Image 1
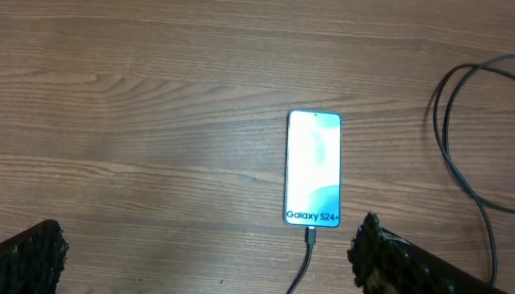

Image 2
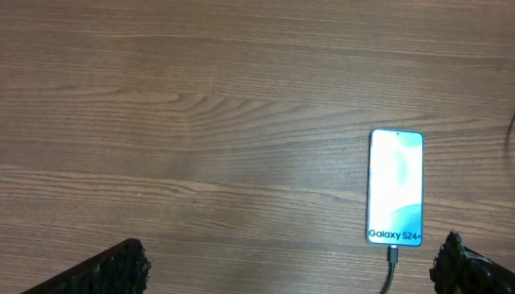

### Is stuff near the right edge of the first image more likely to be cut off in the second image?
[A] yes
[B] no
[A] yes

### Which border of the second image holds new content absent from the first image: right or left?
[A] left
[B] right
[A] left

